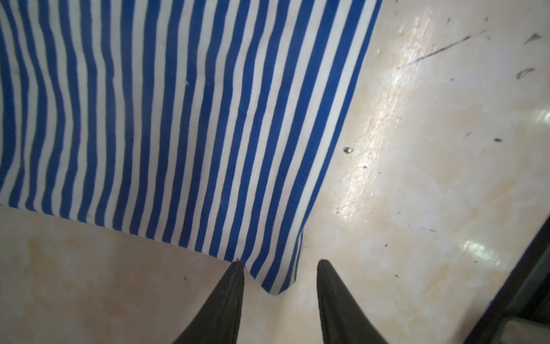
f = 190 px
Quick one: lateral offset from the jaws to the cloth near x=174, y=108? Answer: left: 0.052 metres
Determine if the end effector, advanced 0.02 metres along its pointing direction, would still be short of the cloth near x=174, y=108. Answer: yes
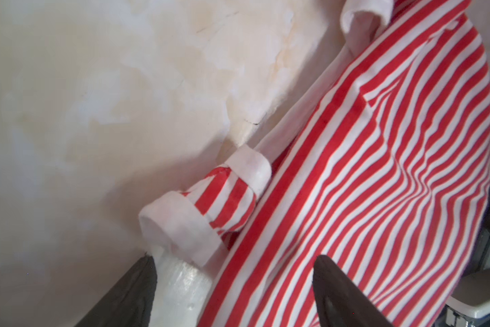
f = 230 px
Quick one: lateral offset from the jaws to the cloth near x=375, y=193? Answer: right: 0.088 metres
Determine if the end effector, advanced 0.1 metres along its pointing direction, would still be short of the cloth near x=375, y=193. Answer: no
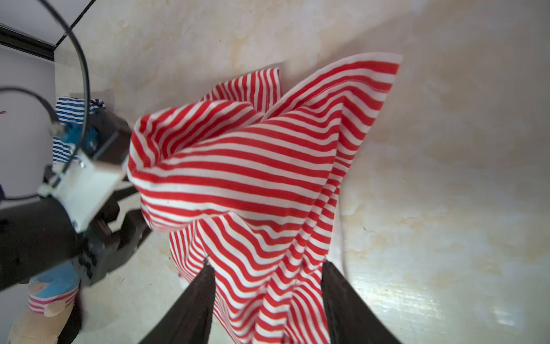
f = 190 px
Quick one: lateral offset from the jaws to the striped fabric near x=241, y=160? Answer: left: 0.015 metres
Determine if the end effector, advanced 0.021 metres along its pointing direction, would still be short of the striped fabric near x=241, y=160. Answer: yes
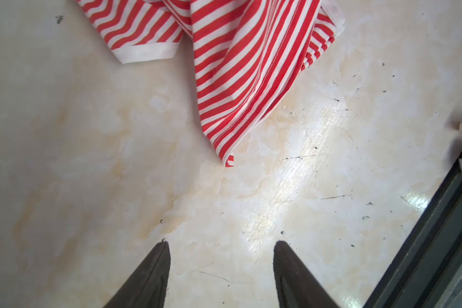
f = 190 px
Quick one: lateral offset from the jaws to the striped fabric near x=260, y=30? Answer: right: 0.028 metres
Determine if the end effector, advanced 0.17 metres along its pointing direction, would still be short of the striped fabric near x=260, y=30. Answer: no
